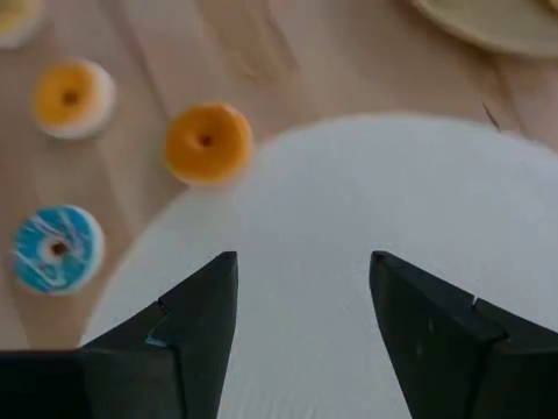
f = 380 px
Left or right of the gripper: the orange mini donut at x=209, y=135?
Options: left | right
left
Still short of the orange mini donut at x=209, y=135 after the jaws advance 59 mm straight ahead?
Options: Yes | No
Yes
